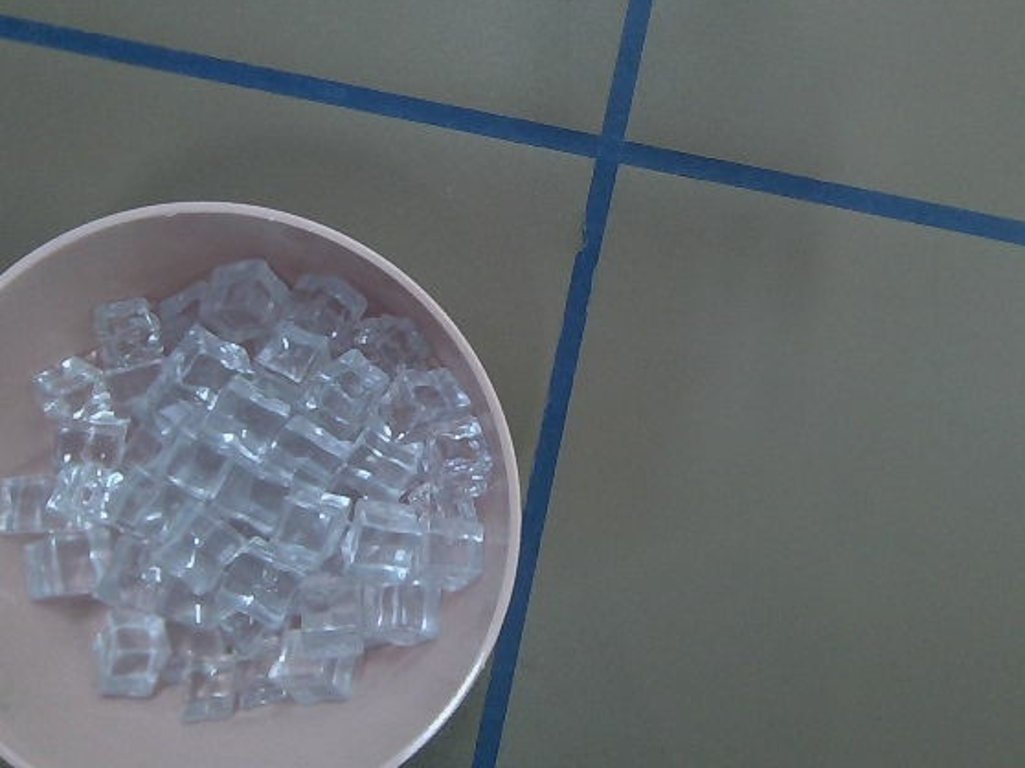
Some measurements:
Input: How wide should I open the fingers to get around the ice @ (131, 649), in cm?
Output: About 2.7 cm
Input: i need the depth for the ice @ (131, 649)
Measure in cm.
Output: About 31.7 cm
